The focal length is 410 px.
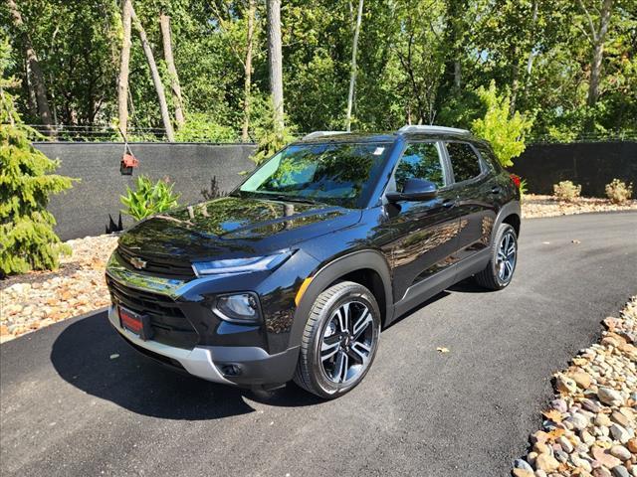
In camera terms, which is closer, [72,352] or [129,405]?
[129,405]

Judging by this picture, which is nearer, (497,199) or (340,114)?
(497,199)

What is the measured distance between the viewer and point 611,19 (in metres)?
18.5

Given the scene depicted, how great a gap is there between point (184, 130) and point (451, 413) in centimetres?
1341

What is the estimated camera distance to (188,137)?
44.0 ft

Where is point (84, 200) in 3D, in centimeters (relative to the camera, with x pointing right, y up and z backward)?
(-456, 75, -797)

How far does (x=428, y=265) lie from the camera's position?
351cm

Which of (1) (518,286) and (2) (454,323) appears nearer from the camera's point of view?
(2) (454,323)

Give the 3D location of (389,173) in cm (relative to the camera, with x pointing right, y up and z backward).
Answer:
(55, 51, -318)

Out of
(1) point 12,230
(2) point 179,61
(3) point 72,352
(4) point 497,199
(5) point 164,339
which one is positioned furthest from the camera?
(2) point 179,61

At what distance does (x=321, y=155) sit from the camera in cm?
367

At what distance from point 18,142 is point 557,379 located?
6531 millimetres

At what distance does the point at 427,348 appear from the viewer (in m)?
3.54

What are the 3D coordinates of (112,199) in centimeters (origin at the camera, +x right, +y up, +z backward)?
(-422, 81, -841)

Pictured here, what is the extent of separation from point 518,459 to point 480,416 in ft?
1.27

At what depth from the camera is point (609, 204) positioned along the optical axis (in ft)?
40.0

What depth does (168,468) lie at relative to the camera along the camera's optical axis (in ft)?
7.51

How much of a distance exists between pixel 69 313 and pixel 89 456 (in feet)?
8.44

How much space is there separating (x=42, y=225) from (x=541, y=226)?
9495 millimetres

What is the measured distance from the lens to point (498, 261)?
472 cm

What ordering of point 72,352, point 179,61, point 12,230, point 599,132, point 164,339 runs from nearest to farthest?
point 164,339 < point 72,352 < point 12,230 < point 599,132 < point 179,61

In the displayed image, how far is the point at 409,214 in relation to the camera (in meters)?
3.21

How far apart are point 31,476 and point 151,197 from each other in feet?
19.9
